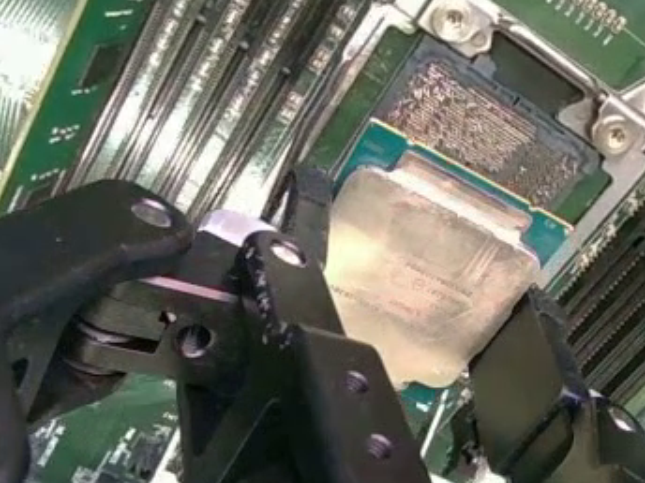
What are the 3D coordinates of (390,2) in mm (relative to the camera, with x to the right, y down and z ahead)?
(14, -49, 157)

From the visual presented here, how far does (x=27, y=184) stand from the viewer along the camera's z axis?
157mm

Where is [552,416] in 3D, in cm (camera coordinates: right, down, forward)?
(3.8, 2.9, 12.0)

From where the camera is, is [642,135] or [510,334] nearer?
[510,334]

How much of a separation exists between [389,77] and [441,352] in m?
0.063

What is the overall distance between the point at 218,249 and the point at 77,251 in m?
0.028

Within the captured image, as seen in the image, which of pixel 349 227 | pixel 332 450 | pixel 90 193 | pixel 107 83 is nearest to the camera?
pixel 332 450

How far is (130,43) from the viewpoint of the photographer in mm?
162

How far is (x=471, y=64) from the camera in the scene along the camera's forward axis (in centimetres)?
16.5

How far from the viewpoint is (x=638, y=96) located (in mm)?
168

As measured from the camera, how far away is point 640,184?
17.9 centimetres

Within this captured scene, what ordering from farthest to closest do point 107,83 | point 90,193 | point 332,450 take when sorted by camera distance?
1. point 107,83
2. point 90,193
3. point 332,450

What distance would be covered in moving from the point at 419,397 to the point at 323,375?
8.0 centimetres

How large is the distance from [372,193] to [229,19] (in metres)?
0.056

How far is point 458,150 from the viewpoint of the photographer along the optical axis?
172mm

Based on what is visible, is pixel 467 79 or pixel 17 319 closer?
pixel 17 319

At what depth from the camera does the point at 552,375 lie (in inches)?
4.93

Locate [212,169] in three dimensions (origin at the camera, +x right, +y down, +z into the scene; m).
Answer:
(-0.025, -0.017, 0.179)

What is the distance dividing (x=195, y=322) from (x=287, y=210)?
34mm

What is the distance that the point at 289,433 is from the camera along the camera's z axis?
0.081 meters

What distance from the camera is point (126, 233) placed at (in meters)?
0.099

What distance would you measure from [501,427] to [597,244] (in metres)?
0.074

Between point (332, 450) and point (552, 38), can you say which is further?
point (552, 38)
